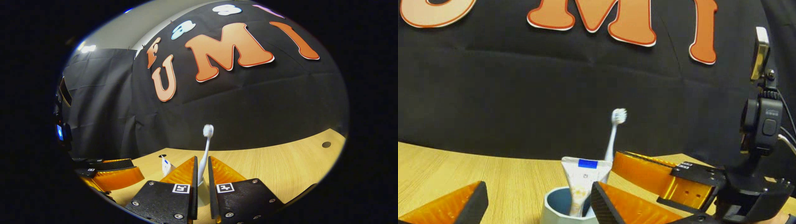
depth reading for the spot at (x=441, y=126) ... 46cm
the spot at (x=461, y=69) depth estimate ... 45cm
3D distance between the spot at (x=461, y=69) and the spot at (x=441, y=126) ... 21cm
the spot at (x=415, y=156) → the spot at (x=477, y=28) length ... 46cm
estimated depth of the spot at (x=488, y=7) ... 42cm
estimated depth of the spot at (x=477, y=28) ... 43cm
